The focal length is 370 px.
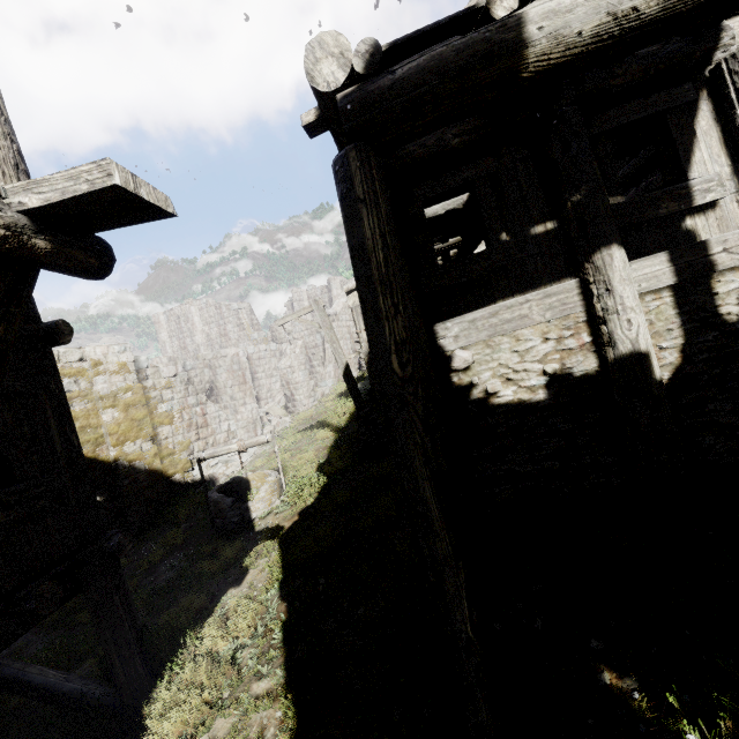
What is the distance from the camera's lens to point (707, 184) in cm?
442

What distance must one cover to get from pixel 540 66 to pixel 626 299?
109 inches

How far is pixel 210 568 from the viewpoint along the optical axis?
810 cm

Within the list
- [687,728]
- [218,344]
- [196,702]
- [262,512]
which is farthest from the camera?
[218,344]

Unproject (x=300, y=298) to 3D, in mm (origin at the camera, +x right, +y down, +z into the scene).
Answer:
(-7095, -7333, 38156)

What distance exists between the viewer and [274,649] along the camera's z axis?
4.98m

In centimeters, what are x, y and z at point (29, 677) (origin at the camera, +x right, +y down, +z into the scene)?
(-457, 413, 496)

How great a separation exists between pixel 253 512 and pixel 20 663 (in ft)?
16.4

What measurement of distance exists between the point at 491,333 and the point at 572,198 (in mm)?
1874

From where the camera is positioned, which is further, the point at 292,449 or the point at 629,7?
the point at 292,449

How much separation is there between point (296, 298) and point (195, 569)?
1253 inches

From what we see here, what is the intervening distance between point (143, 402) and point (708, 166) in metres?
15.9

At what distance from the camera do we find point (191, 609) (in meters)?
6.66

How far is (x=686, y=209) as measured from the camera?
4527 millimetres

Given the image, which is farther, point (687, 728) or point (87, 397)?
point (87, 397)

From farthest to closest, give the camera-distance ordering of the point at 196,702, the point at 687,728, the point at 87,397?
the point at 87,397, the point at 196,702, the point at 687,728

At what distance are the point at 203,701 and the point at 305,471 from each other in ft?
23.3

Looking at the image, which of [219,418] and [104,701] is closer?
[104,701]

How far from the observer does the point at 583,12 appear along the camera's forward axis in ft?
8.72

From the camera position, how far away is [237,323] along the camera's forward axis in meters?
30.9

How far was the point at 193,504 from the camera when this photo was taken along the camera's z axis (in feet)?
42.3

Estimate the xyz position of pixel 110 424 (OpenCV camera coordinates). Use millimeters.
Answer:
(-8808, 1864, 12555)

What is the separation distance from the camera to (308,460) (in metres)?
12.3
